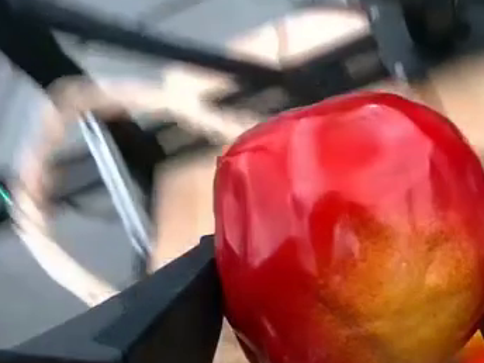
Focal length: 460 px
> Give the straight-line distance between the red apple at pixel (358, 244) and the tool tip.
3.2 centimetres
